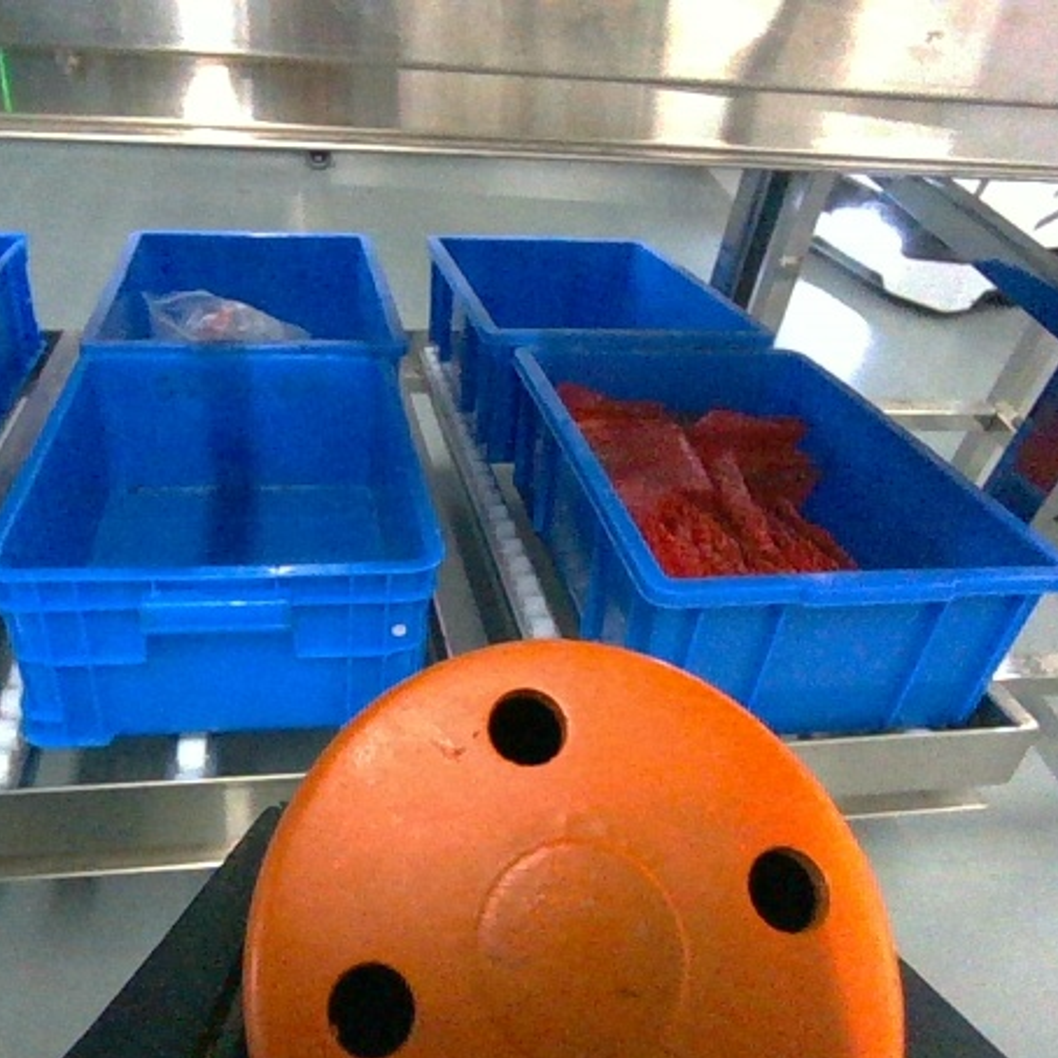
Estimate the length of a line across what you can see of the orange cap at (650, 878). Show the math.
Physical size ≈ 4.5 cm
Edges: (257, 878), (875, 878)
Apparent size = 875 − 257 = 618 px
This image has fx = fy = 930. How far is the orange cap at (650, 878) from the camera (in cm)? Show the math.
Distance from the camera = focal length × physical size ÷ apparent size = 930 × 4.5 ÷ 618 = 6.8 cm
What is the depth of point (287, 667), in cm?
70.1
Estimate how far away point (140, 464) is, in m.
1.039
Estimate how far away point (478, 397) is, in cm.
119.5
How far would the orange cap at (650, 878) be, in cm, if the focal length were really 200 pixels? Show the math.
Distance from the camera = focal length × physical size ÷ apparent size = 200 × 4.5 ÷ 618 = 1.5 cm
